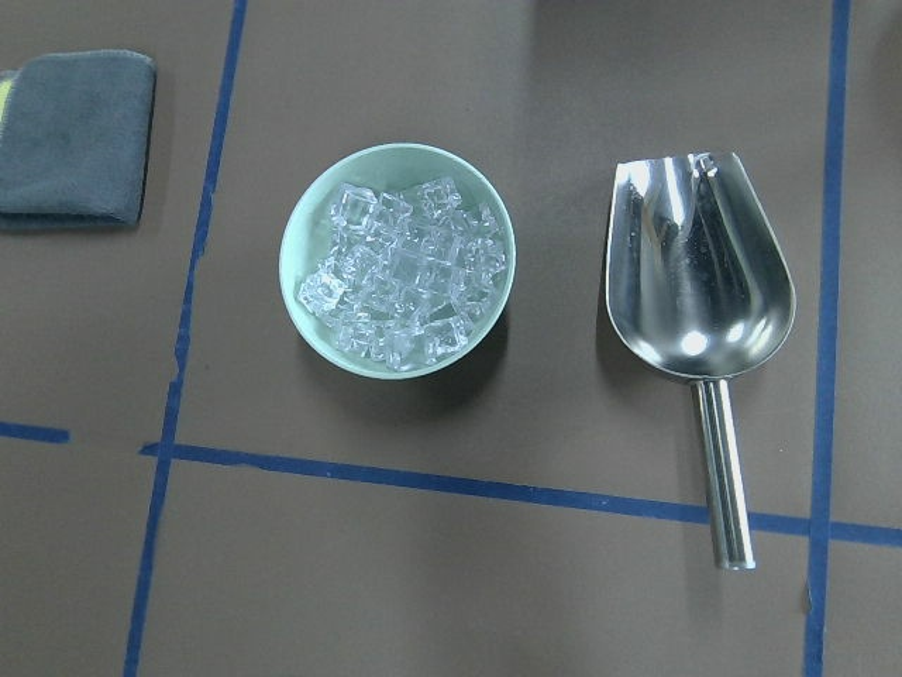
distance from camera to the metal scoop - 0.368 metres
the green ice bowl physical width - 0.135 metres
3D dist the metal scoop at (699, 295) to the green ice bowl at (392, 165) - 0.192 metres
